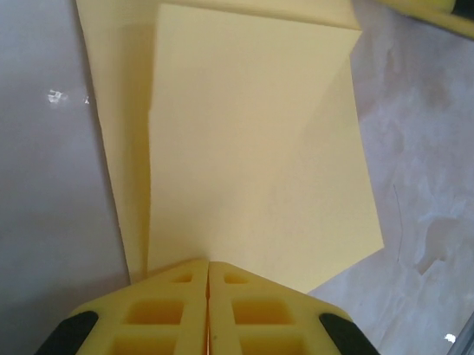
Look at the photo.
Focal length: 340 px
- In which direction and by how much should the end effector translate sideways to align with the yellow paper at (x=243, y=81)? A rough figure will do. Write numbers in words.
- one centimetre to the right
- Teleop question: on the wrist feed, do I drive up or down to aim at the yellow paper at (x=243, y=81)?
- up
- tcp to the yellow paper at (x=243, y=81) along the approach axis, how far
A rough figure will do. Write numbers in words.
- three centimetres
